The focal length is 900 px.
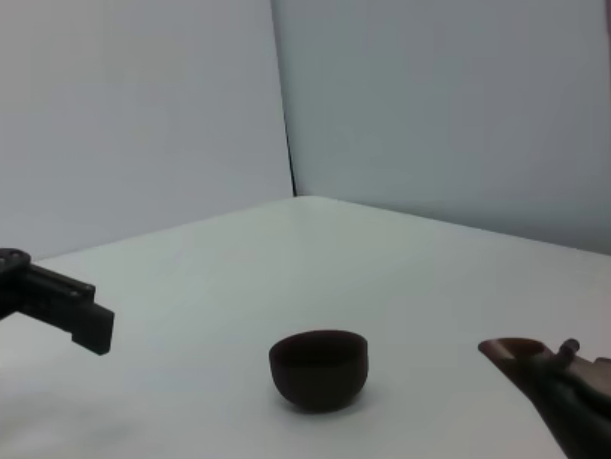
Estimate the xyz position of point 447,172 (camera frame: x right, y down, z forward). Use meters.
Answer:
(0.121, -0.048, 0.780)

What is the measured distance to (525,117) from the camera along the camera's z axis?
70.2 centimetres

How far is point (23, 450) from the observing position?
17.64 inches

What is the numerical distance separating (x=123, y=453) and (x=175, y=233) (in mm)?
442

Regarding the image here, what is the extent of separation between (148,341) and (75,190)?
29.0cm

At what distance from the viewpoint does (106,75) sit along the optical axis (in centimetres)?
82.5

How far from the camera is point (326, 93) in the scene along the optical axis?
2.888 feet

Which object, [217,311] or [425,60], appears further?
[425,60]

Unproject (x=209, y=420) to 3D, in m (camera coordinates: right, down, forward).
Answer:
(-0.049, 0.098, 0.459)

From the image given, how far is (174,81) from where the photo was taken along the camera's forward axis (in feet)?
2.829

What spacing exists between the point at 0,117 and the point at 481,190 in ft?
1.367

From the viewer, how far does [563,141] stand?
680 millimetres

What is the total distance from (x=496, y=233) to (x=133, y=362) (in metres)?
0.327

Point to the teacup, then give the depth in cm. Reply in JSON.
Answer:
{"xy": [320, 368], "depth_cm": 44.8}

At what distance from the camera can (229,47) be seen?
2.914 feet

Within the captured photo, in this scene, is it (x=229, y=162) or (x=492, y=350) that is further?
(x=229, y=162)

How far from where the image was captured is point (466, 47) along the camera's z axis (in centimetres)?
72.8

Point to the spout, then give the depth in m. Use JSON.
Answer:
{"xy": [549, 368], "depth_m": 0.257}

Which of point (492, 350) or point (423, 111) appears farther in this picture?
point (423, 111)
